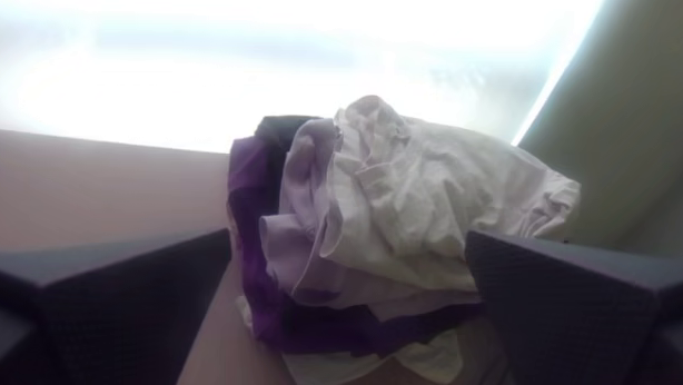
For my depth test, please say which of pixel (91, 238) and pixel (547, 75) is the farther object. pixel (547, 75)
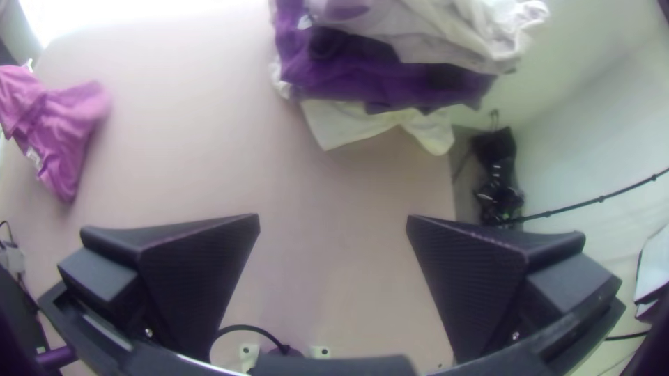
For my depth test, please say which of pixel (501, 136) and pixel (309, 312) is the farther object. pixel (501, 136)
